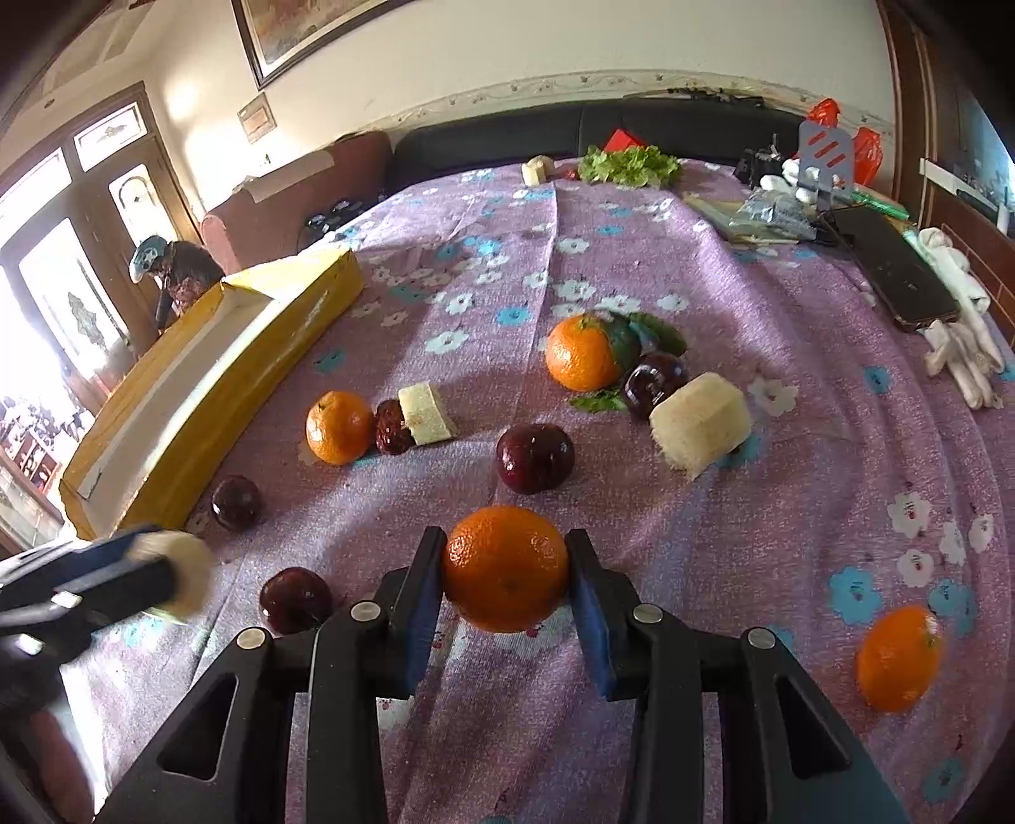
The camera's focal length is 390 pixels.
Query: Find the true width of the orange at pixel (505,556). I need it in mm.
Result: 34
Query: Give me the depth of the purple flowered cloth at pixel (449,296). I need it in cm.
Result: 26.2
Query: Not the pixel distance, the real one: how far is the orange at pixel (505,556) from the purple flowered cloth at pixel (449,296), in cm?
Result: 21.4
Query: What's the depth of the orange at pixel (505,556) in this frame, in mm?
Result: 98
